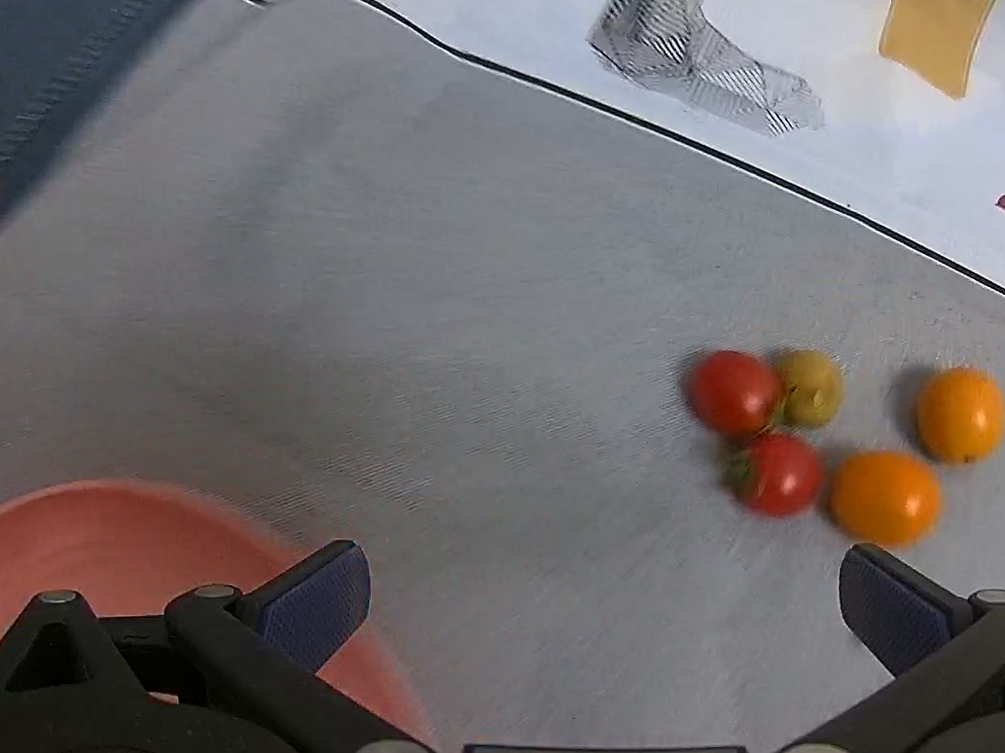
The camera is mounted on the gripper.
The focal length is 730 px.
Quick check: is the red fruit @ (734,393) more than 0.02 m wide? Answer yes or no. Yes.
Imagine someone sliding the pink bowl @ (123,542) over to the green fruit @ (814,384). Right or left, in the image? Right.
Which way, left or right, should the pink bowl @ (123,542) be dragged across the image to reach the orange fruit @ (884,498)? Right.
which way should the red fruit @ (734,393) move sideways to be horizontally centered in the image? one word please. Left.
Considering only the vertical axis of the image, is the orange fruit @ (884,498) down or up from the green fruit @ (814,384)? Down.
